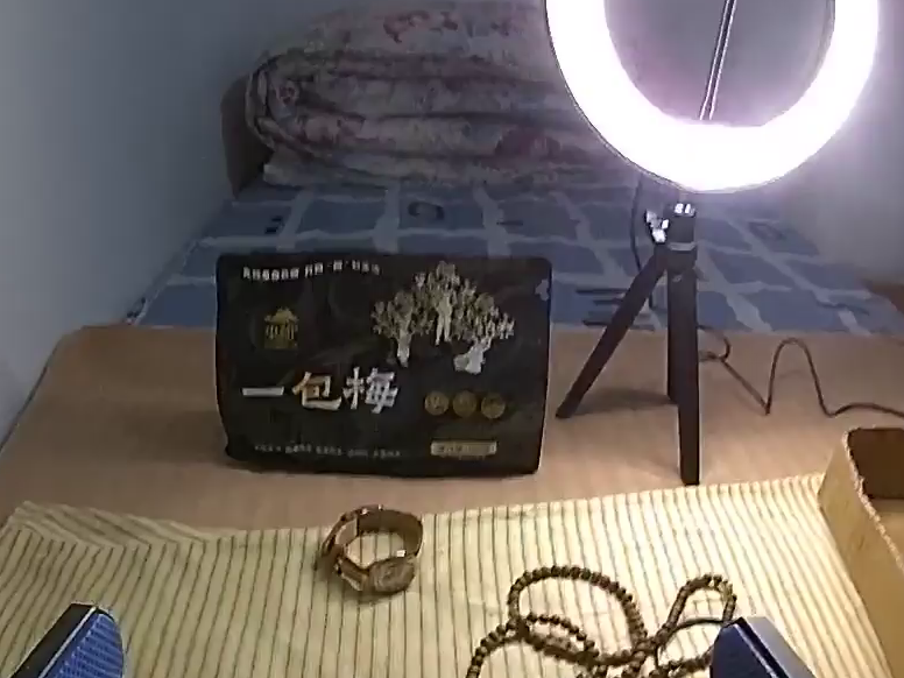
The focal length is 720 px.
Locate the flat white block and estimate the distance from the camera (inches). no flat white block visible
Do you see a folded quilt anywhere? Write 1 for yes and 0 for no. 1
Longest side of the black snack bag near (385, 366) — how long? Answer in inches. 9.0
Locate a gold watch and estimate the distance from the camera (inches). (369, 552), 17.2 inches
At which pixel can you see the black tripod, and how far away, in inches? (676, 343), 19.2 inches
